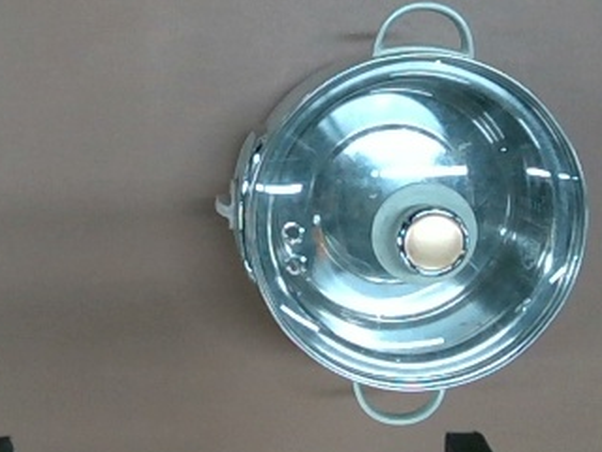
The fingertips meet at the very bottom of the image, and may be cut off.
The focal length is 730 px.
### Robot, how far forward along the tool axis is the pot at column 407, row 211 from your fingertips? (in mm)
That'd be 308 mm.

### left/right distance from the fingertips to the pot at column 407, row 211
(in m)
Around 0.096 m to the right.

